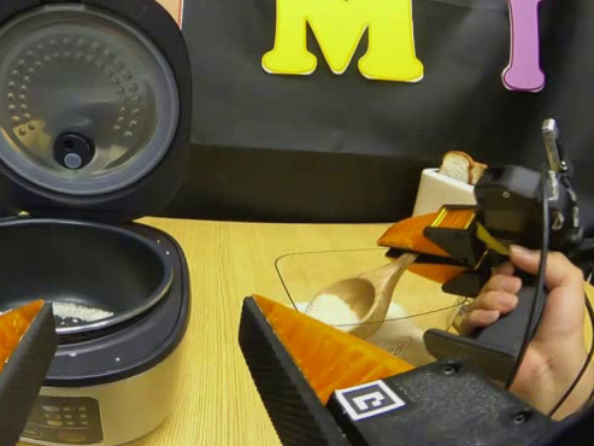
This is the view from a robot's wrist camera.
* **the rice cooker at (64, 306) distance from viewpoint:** 11.9 in
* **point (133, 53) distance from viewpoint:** 9.8 in
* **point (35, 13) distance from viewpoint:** 7.6 in
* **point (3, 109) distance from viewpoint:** 9.4 in
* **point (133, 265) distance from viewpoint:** 11.8 in
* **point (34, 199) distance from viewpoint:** 11.5 in
